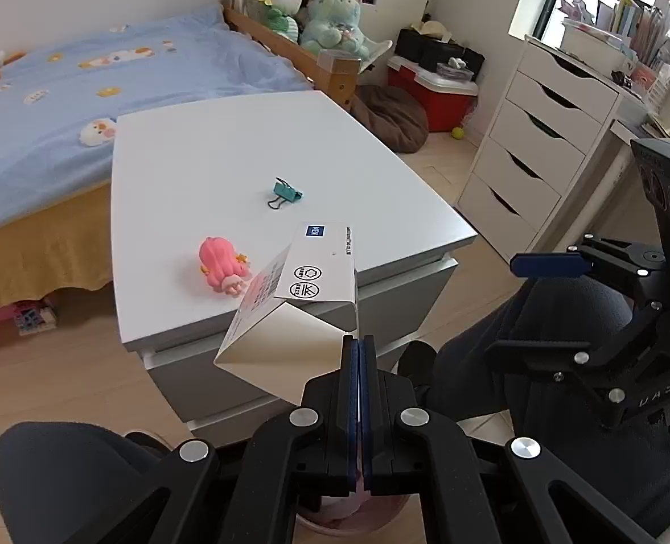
Can you tell how far the spot at x=403, y=42 is from the camera? 1.513 m.
Taking 0.23 m as the threshold, is the white table at x=240, y=149 beyond it from the camera? Yes.
Can you tell how far the spot at x=463, y=163 is from the camera? 1.521 m.
